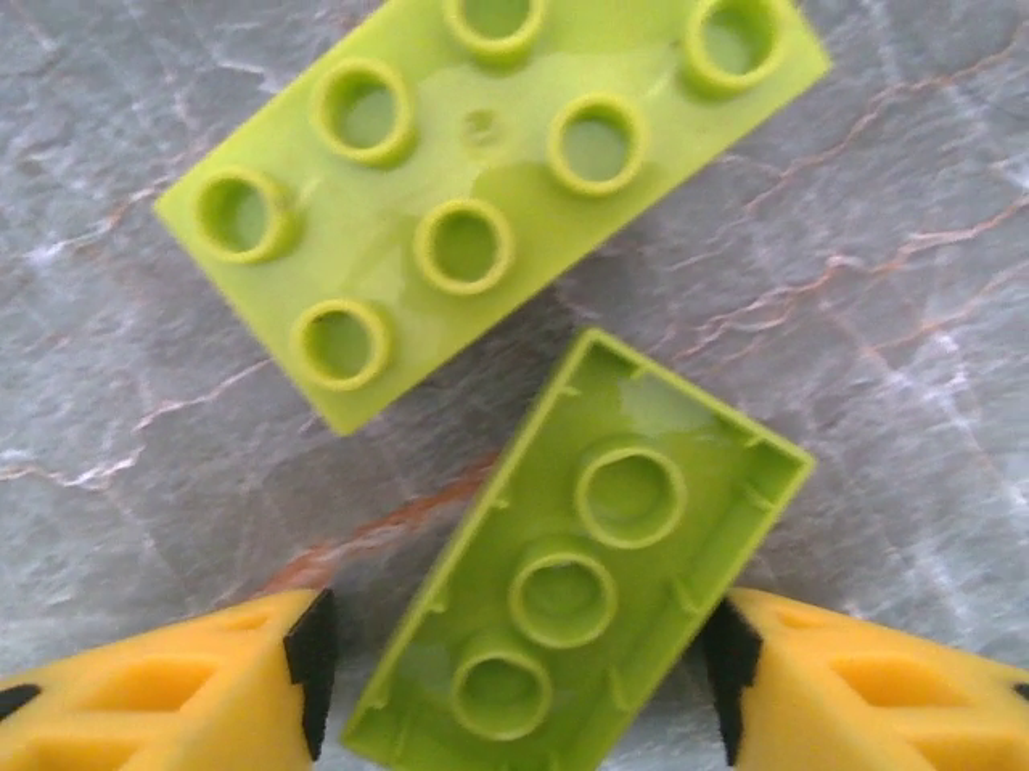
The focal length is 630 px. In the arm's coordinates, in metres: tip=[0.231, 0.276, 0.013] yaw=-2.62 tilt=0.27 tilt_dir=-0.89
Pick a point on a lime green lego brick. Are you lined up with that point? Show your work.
Lime green lego brick: pixel (634, 493)
Going straight down, the gripper lands at: (523, 616)
Offset right in the picture ≈ 0.015 m
Offset up in the picture ≈ 0.022 m
Picture right, in the arm's axes = (cos(yaw), sin(yaw)) = (cos(-2.62), sin(-2.62)) = (-0.867, -0.498)
Picture up, in the arm's axes = (-sin(yaw), cos(yaw)) = (0.498, -0.867)
Move = offset right * picture right + offset up * picture up = 0.015 * (-0.867, -0.498) + 0.022 * (0.498, -0.867) = (-0.002, -0.027) m
New position = tip + move = (0.231, 0.276) + (-0.002, -0.027) = (0.229, 0.249) m
Distance to move = sqrt((-0.002)^2 + (-0.027)^2) = 0.027 m
Lined up (within 0.02 m)? 0.027 >= 0.02, so no
